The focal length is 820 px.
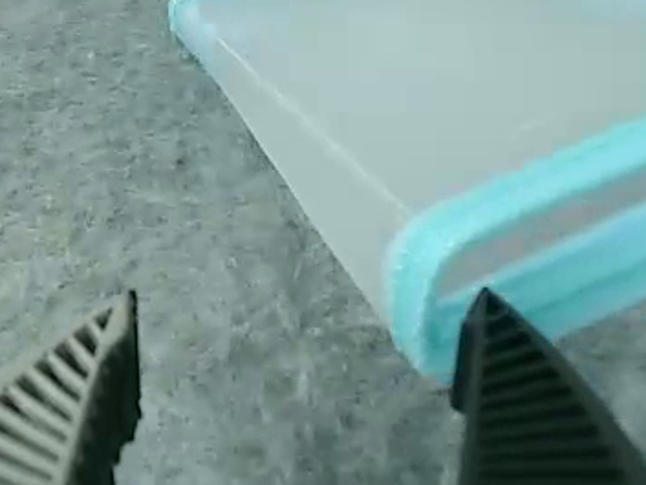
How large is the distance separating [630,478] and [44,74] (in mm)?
310

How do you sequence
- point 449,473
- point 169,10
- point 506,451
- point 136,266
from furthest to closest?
1. point 169,10
2. point 136,266
3. point 449,473
4. point 506,451

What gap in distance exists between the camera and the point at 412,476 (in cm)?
23.3

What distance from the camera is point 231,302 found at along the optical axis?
26.9 centimetres

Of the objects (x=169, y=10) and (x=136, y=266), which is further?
(x=169, y=10)

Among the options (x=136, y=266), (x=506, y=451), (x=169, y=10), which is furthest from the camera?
(x=169, y=10)

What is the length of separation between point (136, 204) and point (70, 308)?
0.05 meters

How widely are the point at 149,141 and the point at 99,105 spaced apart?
3.3cm

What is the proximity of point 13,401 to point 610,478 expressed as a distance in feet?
0.22

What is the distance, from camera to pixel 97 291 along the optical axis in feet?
0.90

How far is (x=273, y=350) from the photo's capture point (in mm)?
258

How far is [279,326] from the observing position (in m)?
0.26

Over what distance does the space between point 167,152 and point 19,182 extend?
0.06m

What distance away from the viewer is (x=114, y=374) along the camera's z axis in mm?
109

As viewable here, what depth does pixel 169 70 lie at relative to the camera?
33.8 centimetres

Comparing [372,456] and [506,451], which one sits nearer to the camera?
[506,451]

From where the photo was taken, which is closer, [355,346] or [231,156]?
[355,346]

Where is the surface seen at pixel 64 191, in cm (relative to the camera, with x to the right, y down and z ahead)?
(-9.7, -1.9, 30.4)

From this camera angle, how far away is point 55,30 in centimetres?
36.0

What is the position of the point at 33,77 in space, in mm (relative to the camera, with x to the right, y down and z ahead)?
(-125, -71, 342)

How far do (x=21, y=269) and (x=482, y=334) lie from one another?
0.21m

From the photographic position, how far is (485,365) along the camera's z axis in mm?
110

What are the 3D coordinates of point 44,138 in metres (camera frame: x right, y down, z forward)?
(-0.112, -0.042, 0.320)
